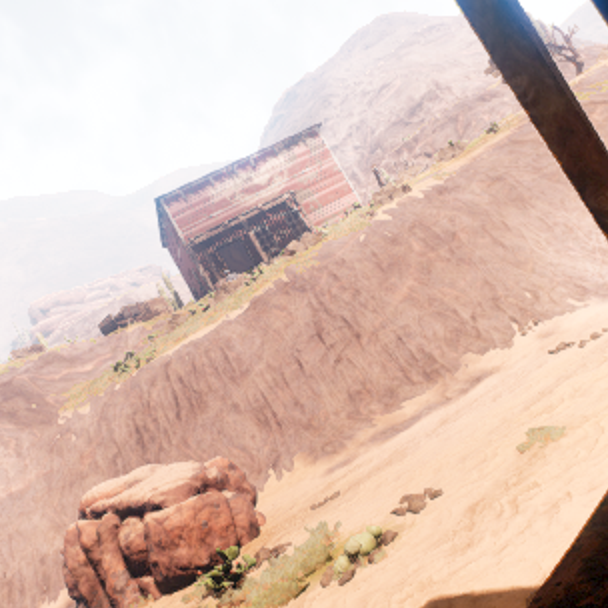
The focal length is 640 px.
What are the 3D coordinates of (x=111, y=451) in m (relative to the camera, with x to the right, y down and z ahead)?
(-5.23, 4.00, 17.11)

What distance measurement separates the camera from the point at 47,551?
16.2m

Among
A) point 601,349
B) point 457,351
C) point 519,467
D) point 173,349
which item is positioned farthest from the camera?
point 173,349

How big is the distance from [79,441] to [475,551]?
15452 millimetres

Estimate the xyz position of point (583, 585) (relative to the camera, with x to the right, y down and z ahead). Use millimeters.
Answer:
(668, 677, 1538)

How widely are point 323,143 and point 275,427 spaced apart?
80.8 feet

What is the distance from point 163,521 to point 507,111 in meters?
44.7

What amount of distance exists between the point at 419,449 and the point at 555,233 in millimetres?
9148

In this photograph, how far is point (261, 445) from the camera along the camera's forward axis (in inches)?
610

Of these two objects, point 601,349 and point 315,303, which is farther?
point 315,303

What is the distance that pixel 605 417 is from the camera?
20.7ft

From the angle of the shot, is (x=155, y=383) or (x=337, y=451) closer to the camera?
(x=337, y=451)

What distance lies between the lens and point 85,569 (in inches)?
424

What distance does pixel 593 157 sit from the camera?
98.0 inches

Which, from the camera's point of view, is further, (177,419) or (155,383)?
(155,383)

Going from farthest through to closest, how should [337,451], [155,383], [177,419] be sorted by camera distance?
[155,383]
[177,419]
[337,451]

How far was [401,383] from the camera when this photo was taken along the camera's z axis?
15471mm

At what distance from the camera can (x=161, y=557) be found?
9666 millimetres

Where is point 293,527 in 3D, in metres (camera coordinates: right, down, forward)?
(-0.18, 3.35, 9.52)

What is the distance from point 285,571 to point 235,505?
3.94 meters

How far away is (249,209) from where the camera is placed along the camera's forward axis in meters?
35.4

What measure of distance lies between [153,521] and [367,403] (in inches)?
269

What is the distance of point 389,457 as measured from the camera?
35.9ft
